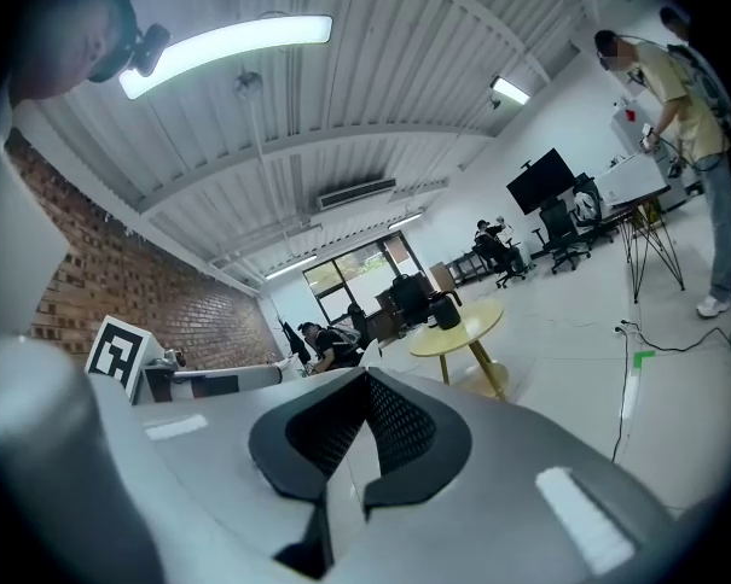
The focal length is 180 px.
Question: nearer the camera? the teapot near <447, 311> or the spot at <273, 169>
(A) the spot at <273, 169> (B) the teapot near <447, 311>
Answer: (B)

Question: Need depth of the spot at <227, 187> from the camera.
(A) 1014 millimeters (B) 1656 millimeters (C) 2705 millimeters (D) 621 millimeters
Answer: (B)

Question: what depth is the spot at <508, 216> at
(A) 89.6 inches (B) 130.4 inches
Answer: (B)

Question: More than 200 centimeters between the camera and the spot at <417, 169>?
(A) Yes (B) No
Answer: (A)

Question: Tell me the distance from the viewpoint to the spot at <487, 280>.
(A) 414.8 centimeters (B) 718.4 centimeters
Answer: (A)

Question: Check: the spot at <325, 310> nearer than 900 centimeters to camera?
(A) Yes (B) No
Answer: (A)

